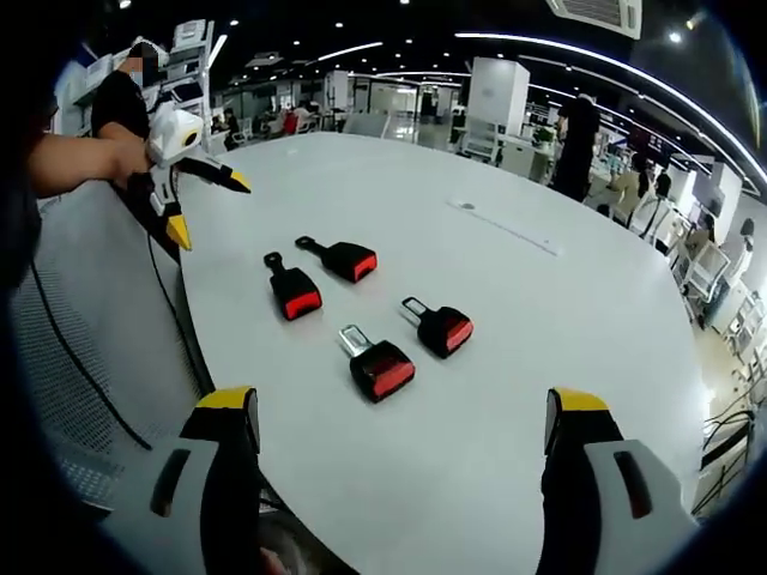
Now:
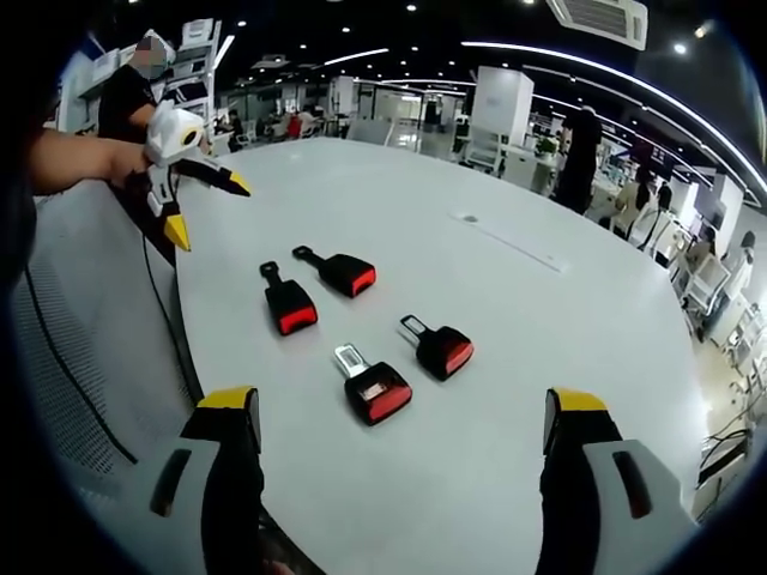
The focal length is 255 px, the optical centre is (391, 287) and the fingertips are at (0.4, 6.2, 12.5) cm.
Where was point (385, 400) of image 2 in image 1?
[389, 377]
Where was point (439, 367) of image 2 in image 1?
[440, 345]
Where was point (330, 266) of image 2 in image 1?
[332, 254]
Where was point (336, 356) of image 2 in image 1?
[340, 337]
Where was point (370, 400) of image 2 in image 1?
[375, 377]
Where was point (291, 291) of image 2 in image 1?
[296, 278]
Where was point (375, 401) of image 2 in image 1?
[379, 378]
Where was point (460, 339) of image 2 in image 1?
[459, 318]
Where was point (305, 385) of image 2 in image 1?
[310, 366]
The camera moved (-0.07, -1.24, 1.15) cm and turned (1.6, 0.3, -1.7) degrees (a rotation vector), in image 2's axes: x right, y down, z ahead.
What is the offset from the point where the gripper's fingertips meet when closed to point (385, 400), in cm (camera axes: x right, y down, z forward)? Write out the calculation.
Same point in image 1: (389, 377)
Lens distortion: too large to triangulate
Depth ~ 21.4 cm
Right of the camera ~ -0.6 cm
Down from the camera ~ 10.2 cm
From the fingertips = (right, down, depth) - fingertips = (-0.6, 10.2, 21.4) - (0.4, 6.2, 12.5) = (-1.0, 4.0, 8.9) cm
Between the fingers? no
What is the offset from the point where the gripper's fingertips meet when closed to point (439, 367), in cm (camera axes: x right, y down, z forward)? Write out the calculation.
Same point in image 1: (440, 345)
Lens distortion: too large to triangulate
Depth ~ 26.0 cm
Right of the camera ~ 5.1 cm
Down from the camera ~ 8.6 cm
From the fingertips = (right, down, depth) - fingertips = (5.1, 8.6, 26.0) - (0.4, 6.2, 12.5) = (4.7, 2.4, 13.5) cm
Between the fingers? no
